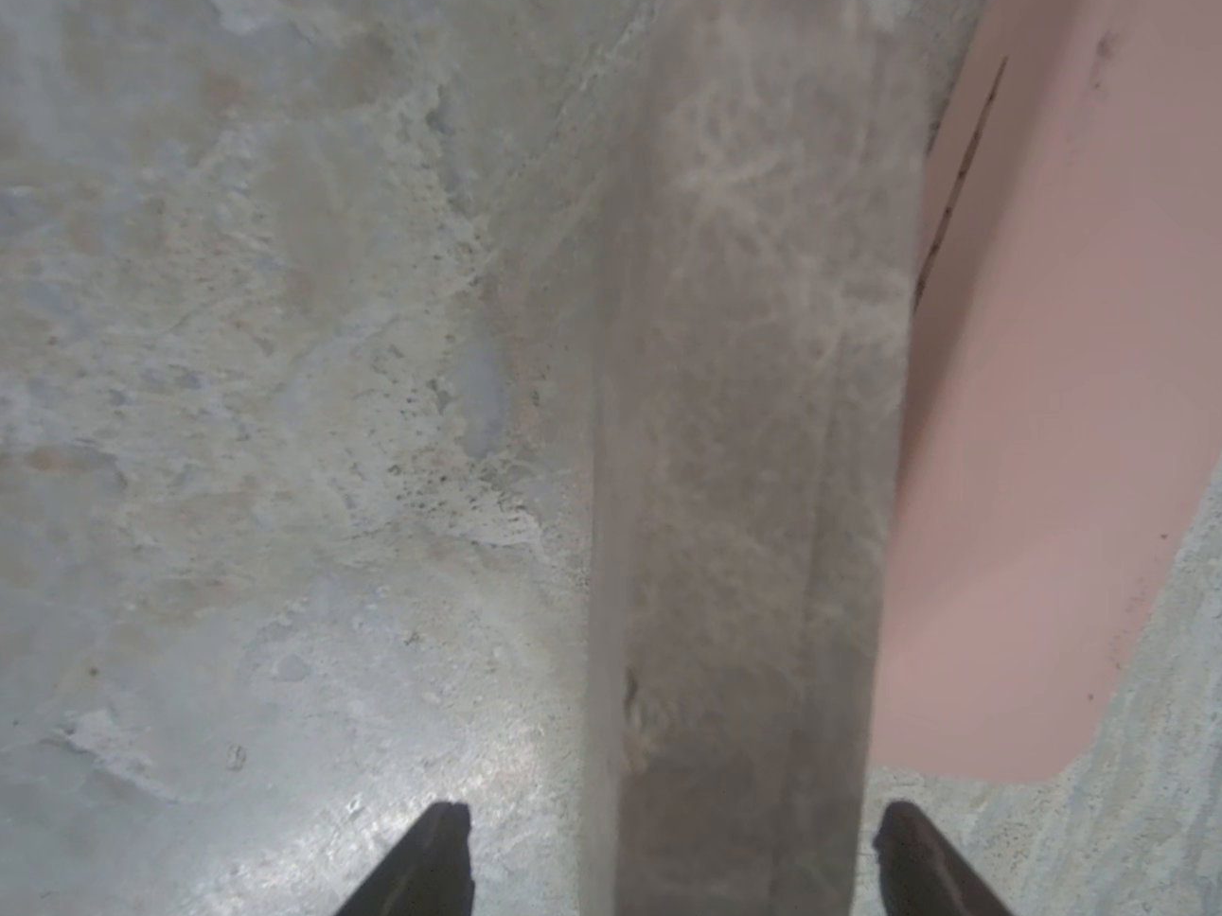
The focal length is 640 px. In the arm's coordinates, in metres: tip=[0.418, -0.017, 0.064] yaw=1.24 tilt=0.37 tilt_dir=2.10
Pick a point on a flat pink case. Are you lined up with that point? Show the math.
Flat pink case: at (1165, 357)
Where the gripper would land: (675, 822)
Offset right in the picture ≈ 0.099 m
Offset up in the picture ≈ 0.064 m
Picture right, in the arm's axes = (cos(yaw), sin(yaw)) = (cos(1.24), sin(1.24)) = (0.325, 0.946)
Picture up, in the arm's axes = (-sin(yaw), cos(yaw)) = (-0.946, 0.325)
Move = offset right × picture right + offset up × picture up = 0.099 × (0.325, 0.946) + 0.064 × (-0.946, 0.325) = (-0.028, 0.114) m
New position = tip + move = (0.418, -0.017) + (-0.028, 0.114) = (0.390, 0.097) m
Distance to move = √((-0.028)² + 0.114²) = 0.117 m
Lined up (within 0.02 m)? 0.117 ≥ 0.02, so no
